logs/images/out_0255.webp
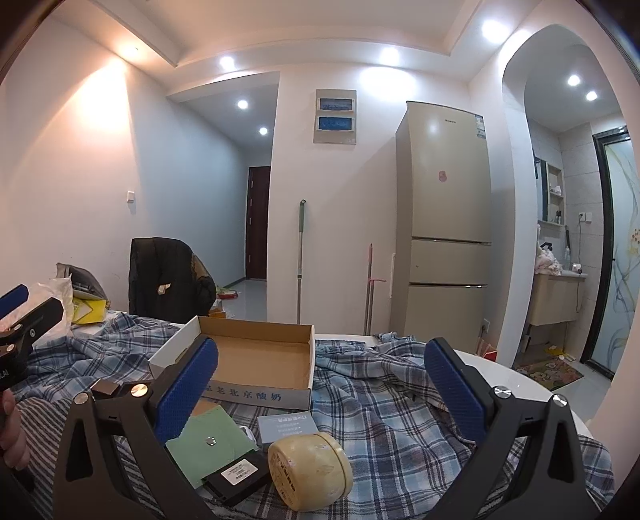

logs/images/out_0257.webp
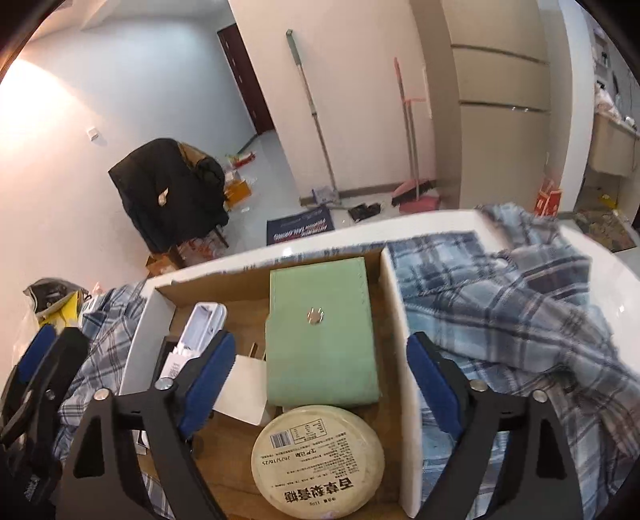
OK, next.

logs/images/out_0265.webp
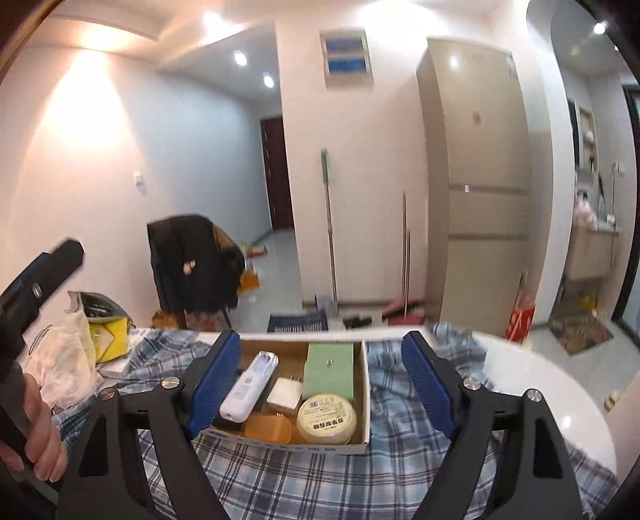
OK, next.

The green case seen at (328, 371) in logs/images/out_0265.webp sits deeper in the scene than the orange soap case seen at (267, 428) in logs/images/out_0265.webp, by 0.067 m.
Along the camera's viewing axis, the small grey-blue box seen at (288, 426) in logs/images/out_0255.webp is 0.228 m out.
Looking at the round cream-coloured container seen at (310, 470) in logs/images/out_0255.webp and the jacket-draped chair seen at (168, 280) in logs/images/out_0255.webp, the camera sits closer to the round cream-coloured container.
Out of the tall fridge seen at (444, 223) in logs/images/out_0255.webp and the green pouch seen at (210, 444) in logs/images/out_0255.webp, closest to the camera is the green pouch.
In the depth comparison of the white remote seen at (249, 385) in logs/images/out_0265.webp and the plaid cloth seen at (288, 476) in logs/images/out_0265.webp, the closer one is the plaid cloth.
